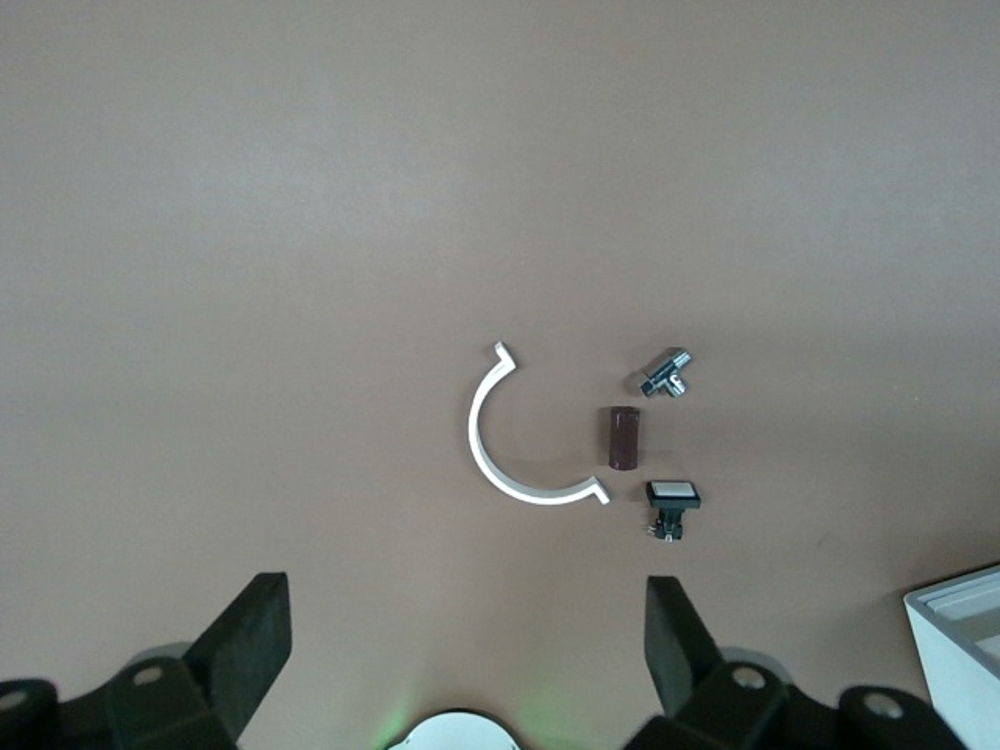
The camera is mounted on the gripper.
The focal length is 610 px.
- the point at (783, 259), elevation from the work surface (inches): 0.0
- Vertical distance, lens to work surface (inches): 24.0
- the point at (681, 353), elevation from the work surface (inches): 0.6
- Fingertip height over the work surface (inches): 18.3
